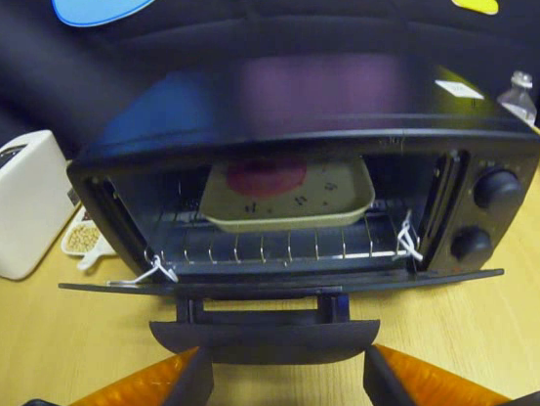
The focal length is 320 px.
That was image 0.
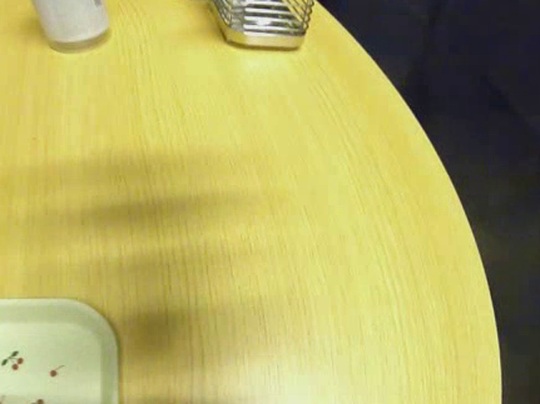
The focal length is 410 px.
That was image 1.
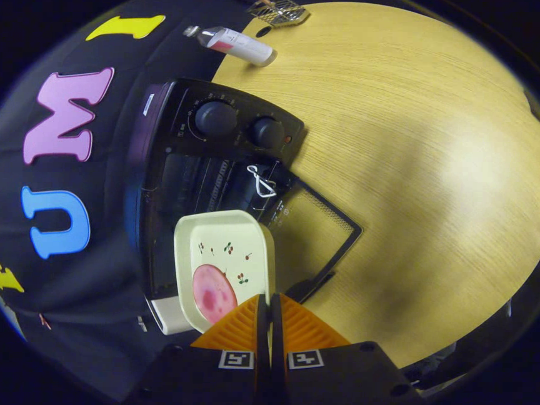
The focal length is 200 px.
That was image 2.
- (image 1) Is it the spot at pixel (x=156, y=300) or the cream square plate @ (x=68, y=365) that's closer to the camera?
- the cream square plate @ (x=68, y=365)
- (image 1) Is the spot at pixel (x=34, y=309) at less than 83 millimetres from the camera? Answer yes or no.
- no
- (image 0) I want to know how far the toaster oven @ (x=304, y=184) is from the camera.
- 275 millimetres
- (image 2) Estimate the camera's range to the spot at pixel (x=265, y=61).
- 310 millimetres
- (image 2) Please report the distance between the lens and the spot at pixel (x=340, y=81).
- 230 millimetres
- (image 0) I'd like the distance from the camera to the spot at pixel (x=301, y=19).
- 588 millimetres
